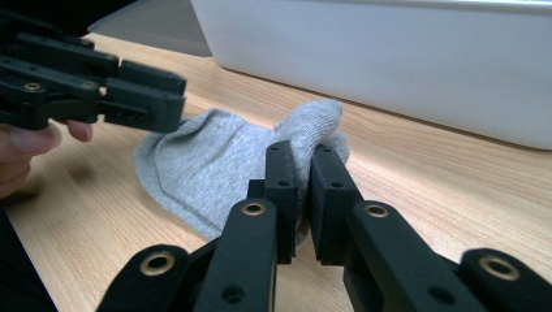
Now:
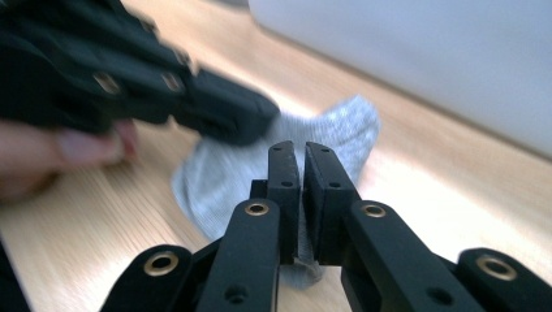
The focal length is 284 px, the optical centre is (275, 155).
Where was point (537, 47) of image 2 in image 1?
[398, 47]
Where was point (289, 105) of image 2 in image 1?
[246, 121]
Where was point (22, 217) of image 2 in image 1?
[39, 231]
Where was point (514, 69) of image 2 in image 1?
[394, 65]
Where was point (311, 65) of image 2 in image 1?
[264, 89]
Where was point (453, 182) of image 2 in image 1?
[372, 157]
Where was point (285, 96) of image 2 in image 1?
[243, 115]
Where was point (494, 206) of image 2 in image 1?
[403, 169]
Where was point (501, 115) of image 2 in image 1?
[401, 100]
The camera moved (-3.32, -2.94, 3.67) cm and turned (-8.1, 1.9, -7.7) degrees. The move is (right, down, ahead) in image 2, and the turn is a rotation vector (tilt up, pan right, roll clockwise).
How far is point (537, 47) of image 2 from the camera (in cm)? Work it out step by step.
In image 1: (398, 47)
Lens distortion: small
Corrected for the turn = (398, 47) rotated by (8.1, -1.9, 7.7) degrees = (411, 19)
Parallax in x = 411 − 537 = -126 px
Pixels from centre = 411 − 275 = 136 px
Depth = (focal length × move right − pixels from centre × move ahead) / parallax = (284 × (-3.32) − 136 × 3.67) / (-126) = (-942.88 − 499.12) / (-126) = -1442 / (-126) = 11.4 cm
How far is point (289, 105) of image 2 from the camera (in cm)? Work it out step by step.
In image 1: (246, 121)
Lens distortion: small
Corrected for the turn = (246, 121) rotated by (8.1, -1.9, 7.7) degrees = (243, 75)
Parallax in x = 243 − 289 = -46 px
Pixels from centre = 243 − 275 = -32 px
Depth = (focal length × move right − pixels from centre × move ahead) / parallax = (284 × (-3.32) − (-32) × 3.67) / (-46) = (-942.88 − (-117.44)) / (-46) = -825.44 / (-46) = 17.9 cm
